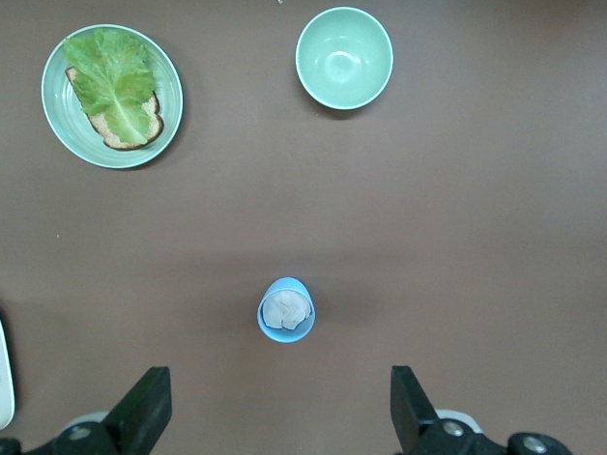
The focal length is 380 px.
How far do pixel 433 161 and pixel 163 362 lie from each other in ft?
1.811

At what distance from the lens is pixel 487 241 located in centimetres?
61.1

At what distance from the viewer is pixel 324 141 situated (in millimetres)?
582

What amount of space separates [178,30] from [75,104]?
0.614 ft

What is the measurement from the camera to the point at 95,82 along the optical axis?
1.746 feet

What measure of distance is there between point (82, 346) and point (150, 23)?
0.522 m

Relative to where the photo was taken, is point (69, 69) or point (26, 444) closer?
point (69, 69)

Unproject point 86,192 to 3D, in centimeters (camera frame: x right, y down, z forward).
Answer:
(-33.8, -5.4, 58.3)

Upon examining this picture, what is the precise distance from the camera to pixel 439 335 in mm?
631

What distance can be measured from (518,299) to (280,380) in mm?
426

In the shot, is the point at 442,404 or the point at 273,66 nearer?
the point at 273,66

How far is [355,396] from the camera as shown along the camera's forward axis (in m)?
0.643

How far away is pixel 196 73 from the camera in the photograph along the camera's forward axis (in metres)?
0.563

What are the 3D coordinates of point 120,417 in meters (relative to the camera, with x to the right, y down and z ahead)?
(-0.057, 0.059, 0.114)

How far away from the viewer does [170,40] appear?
555 millimetres

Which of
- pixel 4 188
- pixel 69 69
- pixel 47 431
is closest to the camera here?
pixel 69 69

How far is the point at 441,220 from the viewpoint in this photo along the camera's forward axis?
60.4 centimetres

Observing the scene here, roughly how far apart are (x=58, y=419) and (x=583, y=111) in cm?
100.4

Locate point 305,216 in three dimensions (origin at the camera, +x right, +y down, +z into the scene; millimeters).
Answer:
(4, -17, 597)

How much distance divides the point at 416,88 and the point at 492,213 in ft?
0.774

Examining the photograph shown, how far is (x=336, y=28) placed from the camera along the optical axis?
0.532 meters

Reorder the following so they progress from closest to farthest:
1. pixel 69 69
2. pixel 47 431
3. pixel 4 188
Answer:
pixel 69 69
pixel 4 188
pixel 47 431

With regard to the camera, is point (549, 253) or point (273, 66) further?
point (549, 253)
